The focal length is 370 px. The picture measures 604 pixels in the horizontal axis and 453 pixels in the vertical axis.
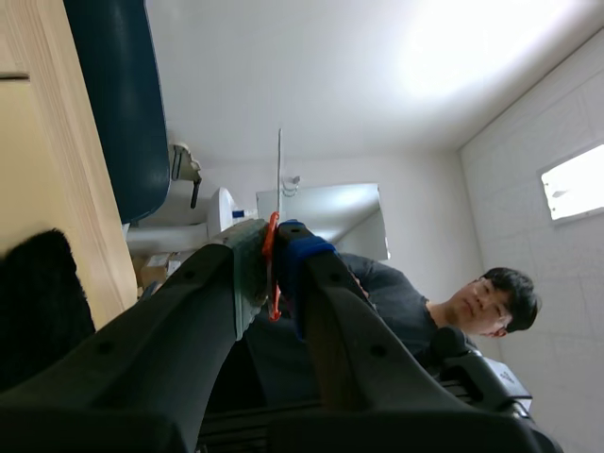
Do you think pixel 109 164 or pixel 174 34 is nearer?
pixel 109 164

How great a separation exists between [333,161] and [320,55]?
1173mm

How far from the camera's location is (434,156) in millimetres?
2795

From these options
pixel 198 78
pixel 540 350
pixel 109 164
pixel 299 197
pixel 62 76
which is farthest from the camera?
pixel 299 197

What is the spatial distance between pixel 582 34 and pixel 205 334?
218.8cm

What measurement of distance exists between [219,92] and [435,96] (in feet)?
3.87

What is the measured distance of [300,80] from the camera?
182.1 cm

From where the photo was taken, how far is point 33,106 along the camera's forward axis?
20.8cm

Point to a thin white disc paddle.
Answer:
(280, 160)

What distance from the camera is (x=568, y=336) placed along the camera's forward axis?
1.92m

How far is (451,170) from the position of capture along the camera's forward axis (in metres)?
2.78

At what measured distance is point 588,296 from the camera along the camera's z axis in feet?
5.84

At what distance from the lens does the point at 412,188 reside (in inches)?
108.42

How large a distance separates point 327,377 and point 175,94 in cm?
200.8

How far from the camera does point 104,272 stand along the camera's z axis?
51.7cm

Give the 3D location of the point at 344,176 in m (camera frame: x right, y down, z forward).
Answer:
(0.277, -0.360, 2.768)

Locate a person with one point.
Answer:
[415,301]

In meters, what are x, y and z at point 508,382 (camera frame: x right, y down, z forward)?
(0.432, 0.342, 0.787)

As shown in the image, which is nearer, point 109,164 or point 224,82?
point 109,164
